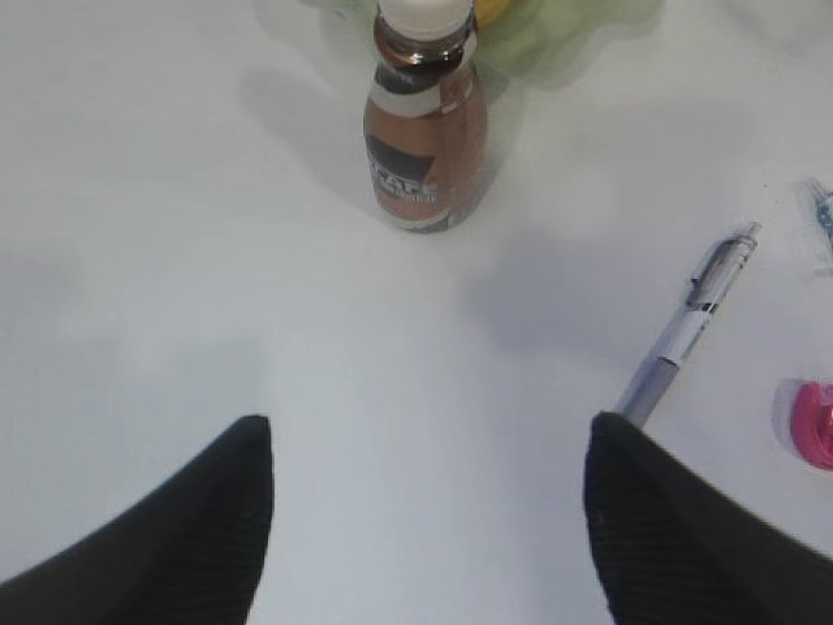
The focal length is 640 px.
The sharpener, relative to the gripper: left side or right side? Right
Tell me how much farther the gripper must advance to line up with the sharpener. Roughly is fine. 16 centimeters
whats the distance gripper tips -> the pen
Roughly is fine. 25 centimeters
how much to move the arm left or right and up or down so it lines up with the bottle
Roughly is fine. 0 centimeters left / 4 centimeters up
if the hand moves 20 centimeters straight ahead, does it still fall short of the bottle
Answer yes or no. No
